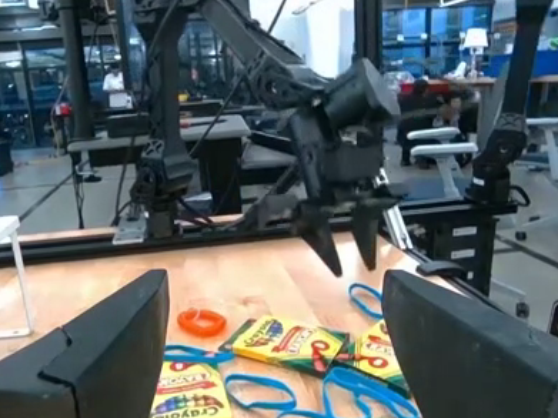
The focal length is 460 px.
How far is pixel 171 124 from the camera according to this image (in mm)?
725

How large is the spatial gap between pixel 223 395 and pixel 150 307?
324 millimetres

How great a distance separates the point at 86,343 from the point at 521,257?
9.481ft

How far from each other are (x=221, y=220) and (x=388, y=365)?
53.3cm

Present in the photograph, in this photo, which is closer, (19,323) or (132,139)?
(19,323)

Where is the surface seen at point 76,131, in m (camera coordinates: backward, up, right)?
(-1.147, 0.199, -0.525)

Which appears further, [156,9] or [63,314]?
[156,9]

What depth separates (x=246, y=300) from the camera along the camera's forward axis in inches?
22.59

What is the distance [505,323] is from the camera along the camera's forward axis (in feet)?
0.263

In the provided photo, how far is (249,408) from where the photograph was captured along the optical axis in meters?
0.378

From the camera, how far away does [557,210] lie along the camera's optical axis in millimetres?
3227

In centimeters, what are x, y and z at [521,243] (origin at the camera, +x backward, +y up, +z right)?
(-283.8, -20.0, 140.9)

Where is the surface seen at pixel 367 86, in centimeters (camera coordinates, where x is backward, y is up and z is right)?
(-51.3, 13.4, 9.5)

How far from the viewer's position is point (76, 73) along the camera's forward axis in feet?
3.650

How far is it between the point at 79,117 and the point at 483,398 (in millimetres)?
1222

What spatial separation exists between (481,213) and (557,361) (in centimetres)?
86.0

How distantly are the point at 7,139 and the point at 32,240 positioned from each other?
4653mm

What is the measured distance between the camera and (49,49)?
4.639m

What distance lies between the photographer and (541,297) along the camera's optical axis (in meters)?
2.173

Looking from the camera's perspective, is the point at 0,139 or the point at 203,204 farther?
the point at 0,139

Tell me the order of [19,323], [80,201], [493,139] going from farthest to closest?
1. [80,201]
2. [493,139]
3. [19,323]

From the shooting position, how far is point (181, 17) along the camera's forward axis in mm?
664

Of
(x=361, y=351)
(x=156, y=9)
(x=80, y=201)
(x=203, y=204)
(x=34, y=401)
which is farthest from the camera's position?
(x=80, y=201)
